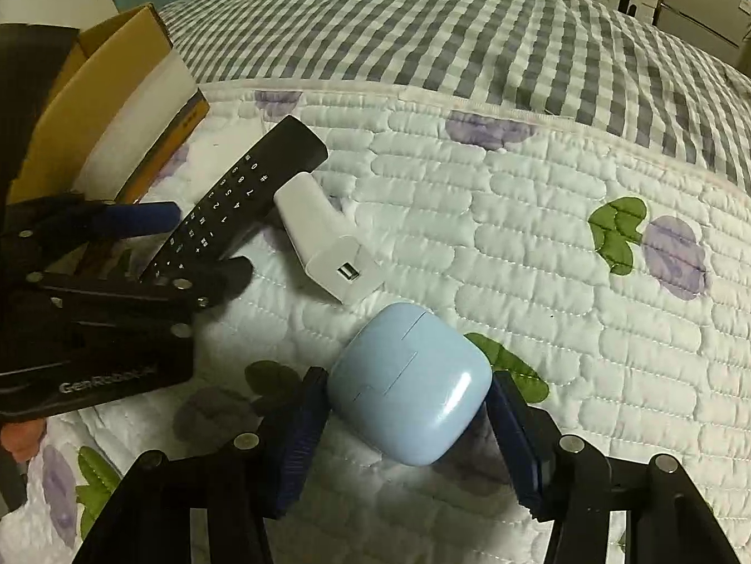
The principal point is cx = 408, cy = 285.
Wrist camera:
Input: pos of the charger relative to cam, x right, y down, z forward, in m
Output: (-0.030, -0.017, 0.125)
